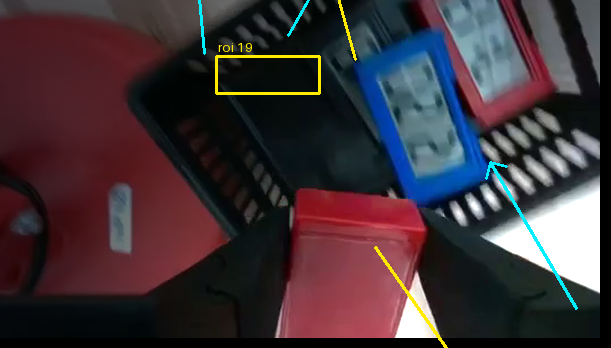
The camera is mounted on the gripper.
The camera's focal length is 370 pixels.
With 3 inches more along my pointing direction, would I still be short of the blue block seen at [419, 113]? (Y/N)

N

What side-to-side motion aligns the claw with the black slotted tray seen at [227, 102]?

Something like 2.0 inches left.

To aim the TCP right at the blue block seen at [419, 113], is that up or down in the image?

Go up.

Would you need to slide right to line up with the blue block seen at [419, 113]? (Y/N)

Y

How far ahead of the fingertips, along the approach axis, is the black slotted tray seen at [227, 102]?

2.7 inches in the pointing direction.

